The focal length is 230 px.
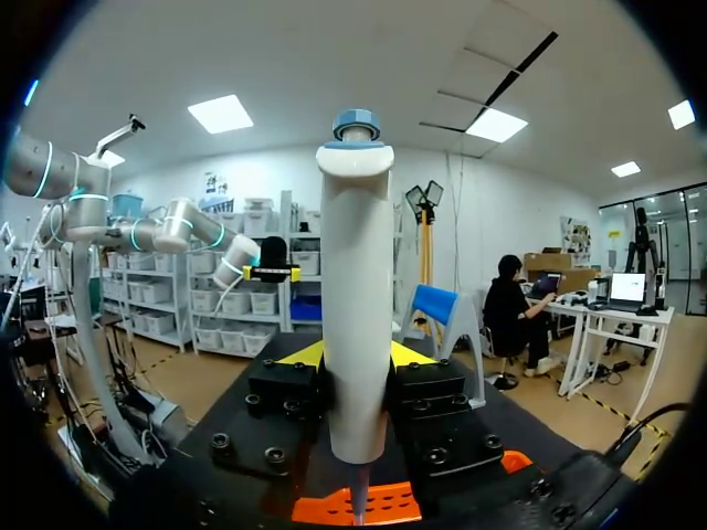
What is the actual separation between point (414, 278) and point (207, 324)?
8.581ft

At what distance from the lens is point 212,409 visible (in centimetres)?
36.6

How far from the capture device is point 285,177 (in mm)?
2729

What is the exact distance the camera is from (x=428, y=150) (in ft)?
9.388

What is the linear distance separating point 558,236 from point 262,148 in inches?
195.76

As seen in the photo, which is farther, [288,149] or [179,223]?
[288,149]

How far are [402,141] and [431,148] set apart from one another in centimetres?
44.7

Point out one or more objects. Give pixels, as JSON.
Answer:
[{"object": "orange bin", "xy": [393, 506]}, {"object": "white pipette", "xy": [356, 276]}]

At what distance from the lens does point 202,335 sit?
2.059m

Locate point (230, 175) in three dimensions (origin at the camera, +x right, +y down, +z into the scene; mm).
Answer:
(-1735, -1120, 2679)

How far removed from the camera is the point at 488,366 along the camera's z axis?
198.3 cm

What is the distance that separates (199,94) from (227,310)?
88.60 inches

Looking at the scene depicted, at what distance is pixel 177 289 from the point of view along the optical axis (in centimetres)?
209.1

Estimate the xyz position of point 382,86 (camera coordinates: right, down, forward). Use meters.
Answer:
(0.218, -1.528, 1.669)

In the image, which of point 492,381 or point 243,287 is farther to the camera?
point 243,287

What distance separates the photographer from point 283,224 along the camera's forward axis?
2.184 meters

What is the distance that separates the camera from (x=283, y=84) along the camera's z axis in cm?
157.1

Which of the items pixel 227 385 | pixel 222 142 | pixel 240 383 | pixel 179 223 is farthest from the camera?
pixel 222 142
